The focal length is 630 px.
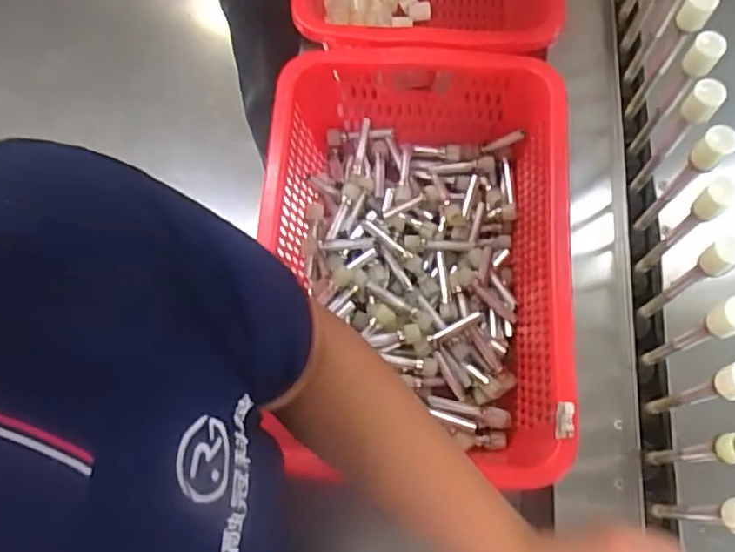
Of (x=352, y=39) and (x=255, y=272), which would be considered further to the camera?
(x=352, y=39)

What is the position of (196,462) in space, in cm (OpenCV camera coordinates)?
(-7.7, 8.4, 28.5)

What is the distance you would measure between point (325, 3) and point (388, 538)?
744 millimetres

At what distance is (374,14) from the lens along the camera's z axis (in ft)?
3.141

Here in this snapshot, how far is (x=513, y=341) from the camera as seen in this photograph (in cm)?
79.9

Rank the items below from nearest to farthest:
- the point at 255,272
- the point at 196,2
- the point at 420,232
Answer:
the point at 255,272 < the point at 420,232 < the point at 196,2

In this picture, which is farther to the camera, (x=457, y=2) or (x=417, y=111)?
(x=457, y=2)

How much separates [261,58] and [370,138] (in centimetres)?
30.7

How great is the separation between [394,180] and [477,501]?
21.18 inches

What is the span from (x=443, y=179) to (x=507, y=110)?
13.0 cm

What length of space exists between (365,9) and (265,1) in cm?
14.8

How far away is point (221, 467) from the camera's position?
0.987ft

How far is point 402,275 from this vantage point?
831 millimetres

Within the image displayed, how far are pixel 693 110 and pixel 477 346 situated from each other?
1.199 feet

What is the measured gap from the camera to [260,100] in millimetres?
1160

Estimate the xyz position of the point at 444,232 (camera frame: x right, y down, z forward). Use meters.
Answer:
(0.105, -0.059, 0.854)

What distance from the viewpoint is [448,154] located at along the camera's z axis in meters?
0.892

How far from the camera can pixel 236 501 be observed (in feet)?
1.035

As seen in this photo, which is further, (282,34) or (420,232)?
(282,34)

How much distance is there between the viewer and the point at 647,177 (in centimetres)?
69.9

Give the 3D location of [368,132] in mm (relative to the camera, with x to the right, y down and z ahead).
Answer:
(2, -200, 886)

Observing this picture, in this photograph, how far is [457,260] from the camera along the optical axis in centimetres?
84.9

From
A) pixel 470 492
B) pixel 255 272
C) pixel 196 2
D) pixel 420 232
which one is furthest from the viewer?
pixel 196 2
